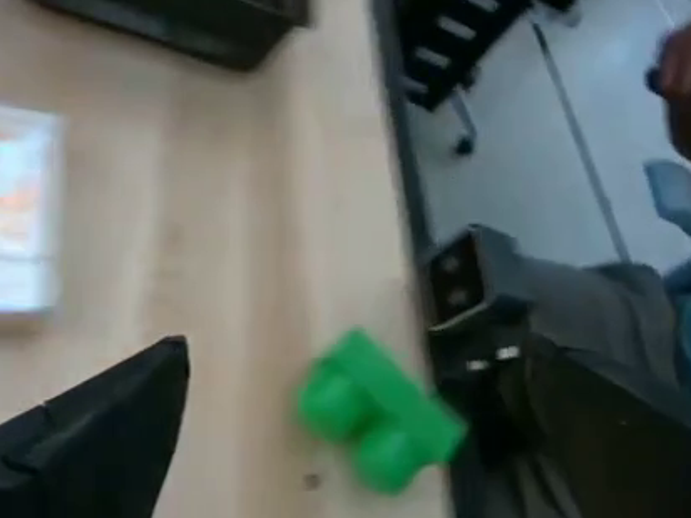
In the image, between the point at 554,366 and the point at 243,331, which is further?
the point at 243,331

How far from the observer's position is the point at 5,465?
0.057 metres

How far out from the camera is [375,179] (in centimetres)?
31.7

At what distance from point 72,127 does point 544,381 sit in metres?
0.222

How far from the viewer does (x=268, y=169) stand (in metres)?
0.279

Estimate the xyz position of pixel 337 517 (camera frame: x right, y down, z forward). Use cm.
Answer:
(-0.4, 10.1, 21.0)

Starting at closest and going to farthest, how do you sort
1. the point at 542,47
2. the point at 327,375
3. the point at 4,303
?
the point at 4,303 < the point at 327,375 < the point at 542,47

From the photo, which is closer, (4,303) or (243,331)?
(4,303)

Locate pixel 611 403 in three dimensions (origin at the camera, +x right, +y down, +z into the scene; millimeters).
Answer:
(40, 22, 83)

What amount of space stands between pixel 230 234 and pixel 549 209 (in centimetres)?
139.0

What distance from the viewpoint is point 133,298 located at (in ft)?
0.692

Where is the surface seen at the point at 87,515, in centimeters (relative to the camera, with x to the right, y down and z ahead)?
(-3.3, 3.3, 6.7)

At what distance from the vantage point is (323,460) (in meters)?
0.219

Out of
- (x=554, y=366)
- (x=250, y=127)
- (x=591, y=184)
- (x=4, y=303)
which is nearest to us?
(x=554, y=366)

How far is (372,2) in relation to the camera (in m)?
0.415

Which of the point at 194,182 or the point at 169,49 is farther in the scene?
the point at 169,49

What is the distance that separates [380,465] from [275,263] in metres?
0.102

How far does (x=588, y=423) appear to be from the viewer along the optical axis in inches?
3.48

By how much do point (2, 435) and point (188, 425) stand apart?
0.142 metres

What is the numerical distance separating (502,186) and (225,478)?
136.2 cm

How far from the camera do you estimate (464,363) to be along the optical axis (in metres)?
0.263

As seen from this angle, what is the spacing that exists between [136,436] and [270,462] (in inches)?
5.39

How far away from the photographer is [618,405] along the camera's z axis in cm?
8.1
